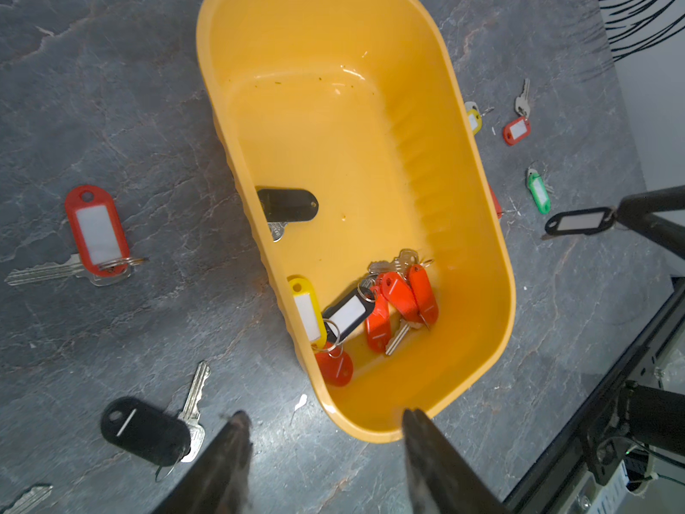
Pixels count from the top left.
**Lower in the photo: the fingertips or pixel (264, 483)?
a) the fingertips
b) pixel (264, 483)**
b

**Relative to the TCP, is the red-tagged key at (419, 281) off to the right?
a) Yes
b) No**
a

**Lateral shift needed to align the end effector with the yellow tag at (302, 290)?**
left: 1.7 cm

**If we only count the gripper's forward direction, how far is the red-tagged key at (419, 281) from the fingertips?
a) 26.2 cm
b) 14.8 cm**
b

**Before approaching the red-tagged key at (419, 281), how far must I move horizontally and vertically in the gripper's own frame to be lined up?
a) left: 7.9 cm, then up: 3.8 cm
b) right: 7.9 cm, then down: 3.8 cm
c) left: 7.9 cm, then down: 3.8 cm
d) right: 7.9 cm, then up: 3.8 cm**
b

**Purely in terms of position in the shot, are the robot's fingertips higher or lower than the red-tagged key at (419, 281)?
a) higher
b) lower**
b

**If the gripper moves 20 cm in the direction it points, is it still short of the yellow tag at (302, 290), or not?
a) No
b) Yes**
a

